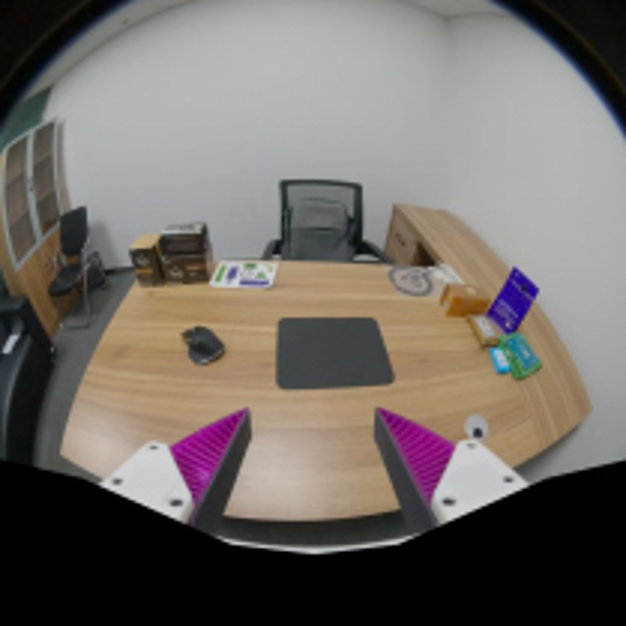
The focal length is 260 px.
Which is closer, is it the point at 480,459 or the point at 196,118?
the point at 480,459

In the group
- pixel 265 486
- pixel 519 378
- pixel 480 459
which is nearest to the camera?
pixel 480 459

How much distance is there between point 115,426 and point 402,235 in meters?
1.532

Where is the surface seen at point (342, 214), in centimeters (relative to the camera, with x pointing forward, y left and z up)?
(116.8, -14.0, 46.5)

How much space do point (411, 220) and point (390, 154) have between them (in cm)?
67.7

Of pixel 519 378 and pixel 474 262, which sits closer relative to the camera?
pixel 519 378

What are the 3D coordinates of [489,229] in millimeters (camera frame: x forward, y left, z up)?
(1191, -1009, 485)

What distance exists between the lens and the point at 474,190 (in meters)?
1.266

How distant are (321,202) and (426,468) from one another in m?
1.190

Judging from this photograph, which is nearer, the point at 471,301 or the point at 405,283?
the point at 471,301

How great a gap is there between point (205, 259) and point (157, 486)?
28.29 inches

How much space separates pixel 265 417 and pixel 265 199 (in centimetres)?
167.1

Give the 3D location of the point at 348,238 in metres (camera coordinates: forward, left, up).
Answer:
(1.213, -0.171, 0.358)

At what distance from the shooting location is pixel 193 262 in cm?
69.8

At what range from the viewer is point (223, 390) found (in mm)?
498

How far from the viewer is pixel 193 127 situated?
1313mm

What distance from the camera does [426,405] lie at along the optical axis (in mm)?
501

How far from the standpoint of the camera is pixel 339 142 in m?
1.499

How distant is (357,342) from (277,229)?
5.060 feet

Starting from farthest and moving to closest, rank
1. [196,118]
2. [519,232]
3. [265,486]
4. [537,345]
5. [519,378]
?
[196,118], [519,232], [537,345], [519,378], [265,486]

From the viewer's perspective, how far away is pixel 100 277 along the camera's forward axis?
1779mm

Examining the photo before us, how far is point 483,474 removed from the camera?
0.069m

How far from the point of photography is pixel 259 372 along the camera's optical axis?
540mm
